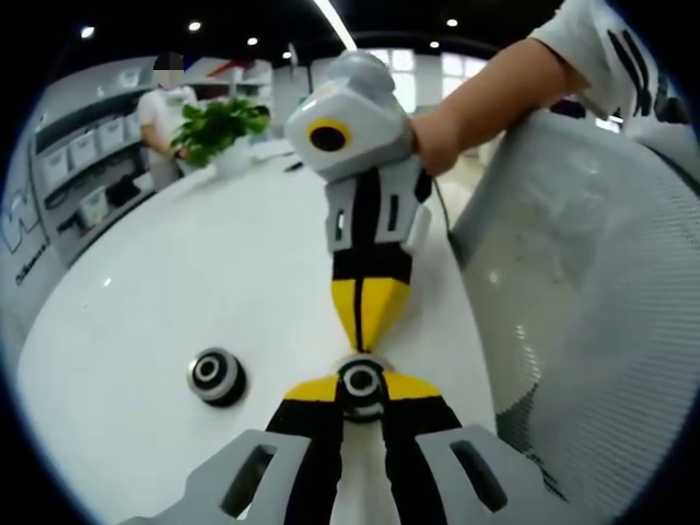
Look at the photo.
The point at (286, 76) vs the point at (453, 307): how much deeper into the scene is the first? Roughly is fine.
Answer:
About 305 cm further away.
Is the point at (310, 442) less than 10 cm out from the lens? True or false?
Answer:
true
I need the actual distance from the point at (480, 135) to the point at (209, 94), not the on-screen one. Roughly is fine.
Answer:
Just about 372 cm.
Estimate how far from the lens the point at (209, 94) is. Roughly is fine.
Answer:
About 209 cm.
